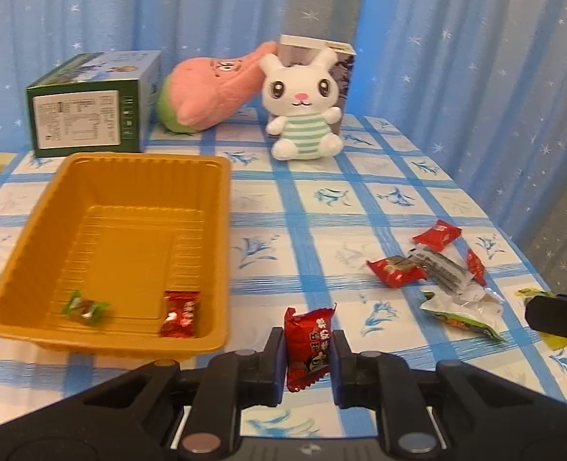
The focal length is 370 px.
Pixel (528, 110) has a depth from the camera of 0.818m.
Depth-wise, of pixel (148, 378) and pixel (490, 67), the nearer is pixel (148, 378).
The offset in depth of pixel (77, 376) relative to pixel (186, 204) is -0.192m.
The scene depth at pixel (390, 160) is 0.674m.
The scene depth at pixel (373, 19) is 0.756m.
